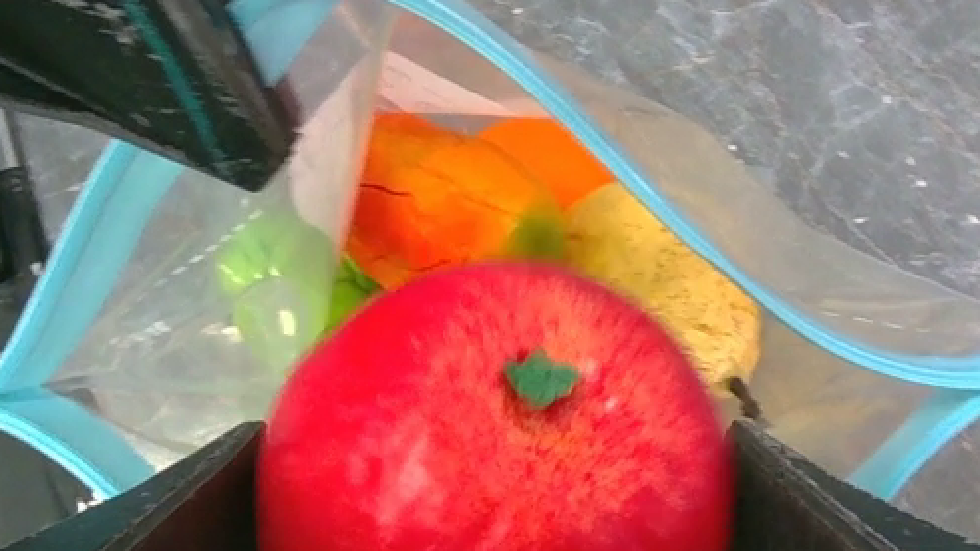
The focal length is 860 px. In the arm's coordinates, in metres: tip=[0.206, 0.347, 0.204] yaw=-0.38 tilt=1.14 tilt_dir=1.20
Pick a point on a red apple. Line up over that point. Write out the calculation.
Red apple: at (491, 502)
Going straight down, the gripper lands at: (493, 437)
Error right in the image ≈ 0.001 m
Error up in the image ≈ -0.014 m
Image right, in the arm's axes = (cos(yaw), sin(yaw)) = (cos(-0.38), sin(-0.38)) = (0.929, -0.371)
Image up, in the arm's axes = (-sin(yaw), cos(yaw)) = (0.371, 0.929)
Move = error right · image right + error up · image up = 0.001 · (0.929, -0.371) + (-0.014) · (0.371, 0.929) = (-0.004, -0.013) m
Goal = tip + move = (0.206, 0.347) + (-0.004, -0.013) = (0.202, 0.334) m
Distance to move = √((-0.004)² + (-0.013)²) = 0.014 m
Lined up to begin with (within 0.02 m)? 0.014 < 0.02, so yes
